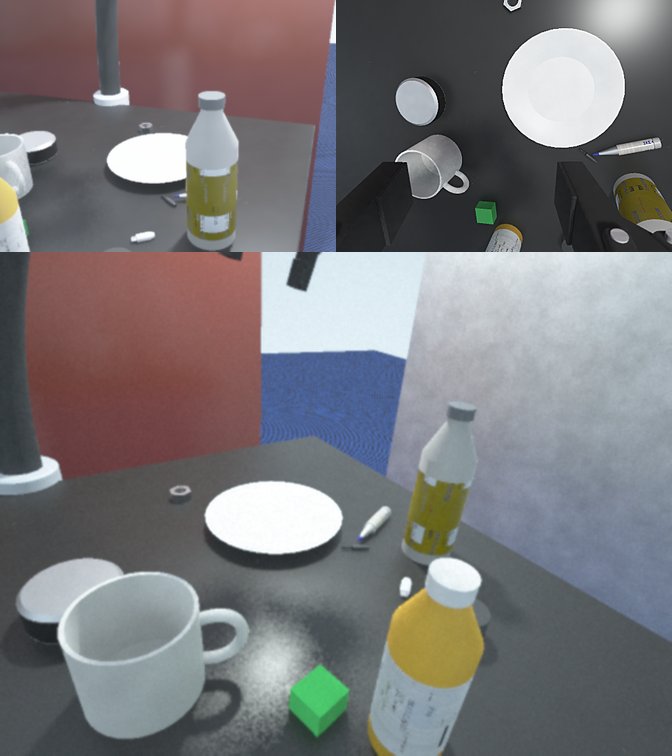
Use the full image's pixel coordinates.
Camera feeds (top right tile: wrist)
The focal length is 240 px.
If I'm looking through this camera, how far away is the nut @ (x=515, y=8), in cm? 35
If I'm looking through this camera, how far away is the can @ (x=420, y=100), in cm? 42
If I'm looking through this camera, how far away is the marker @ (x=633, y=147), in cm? 36
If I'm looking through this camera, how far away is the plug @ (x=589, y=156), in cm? 39
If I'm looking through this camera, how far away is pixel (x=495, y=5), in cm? 37
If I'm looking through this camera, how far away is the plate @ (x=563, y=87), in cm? 38
